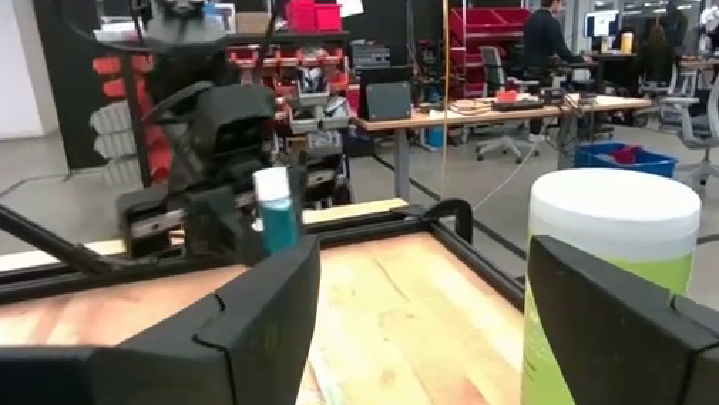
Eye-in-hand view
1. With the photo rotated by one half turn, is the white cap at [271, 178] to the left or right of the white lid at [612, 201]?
right
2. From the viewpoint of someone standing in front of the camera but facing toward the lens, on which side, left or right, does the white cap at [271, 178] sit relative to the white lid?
right
